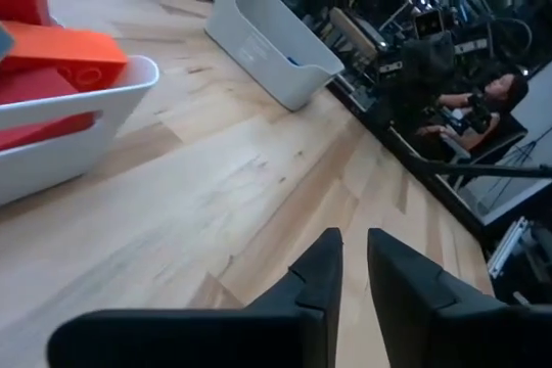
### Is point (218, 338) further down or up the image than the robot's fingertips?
down

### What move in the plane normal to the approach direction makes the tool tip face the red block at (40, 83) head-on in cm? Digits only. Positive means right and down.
(-13.9, -4.9)

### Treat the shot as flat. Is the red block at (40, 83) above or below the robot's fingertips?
above

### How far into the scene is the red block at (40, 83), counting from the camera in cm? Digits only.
14.9

